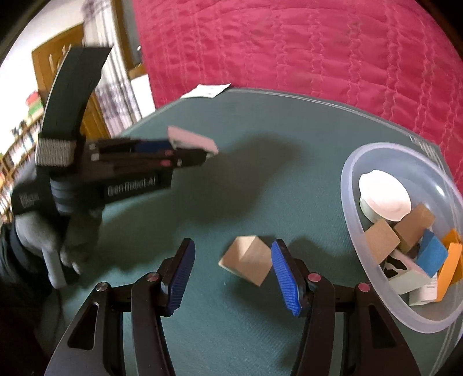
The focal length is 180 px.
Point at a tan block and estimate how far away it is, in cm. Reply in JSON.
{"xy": [246, 260], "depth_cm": 11.9}
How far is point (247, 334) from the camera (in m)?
0.10
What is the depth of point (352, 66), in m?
0.26
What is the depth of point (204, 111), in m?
0.37
